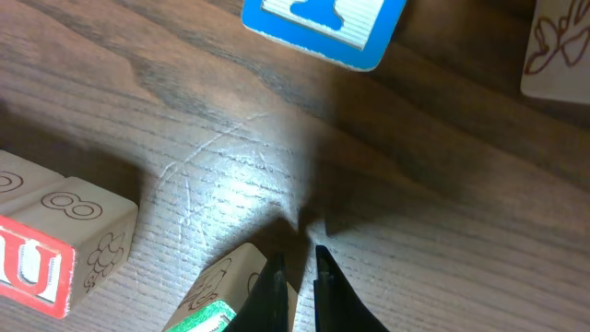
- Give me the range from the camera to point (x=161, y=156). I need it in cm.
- Somewhere near 10.7 cm.
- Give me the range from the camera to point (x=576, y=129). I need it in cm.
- Somewhere near 8.5 cm.
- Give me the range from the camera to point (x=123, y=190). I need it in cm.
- Somewhere near 11.3 cm.
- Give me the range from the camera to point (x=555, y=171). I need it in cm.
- Somewhere near 8.9 cm.
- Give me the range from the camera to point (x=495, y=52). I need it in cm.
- Somewhere near 8.2 cm.
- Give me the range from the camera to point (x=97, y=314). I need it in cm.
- Somewhere near 13.5 cm.
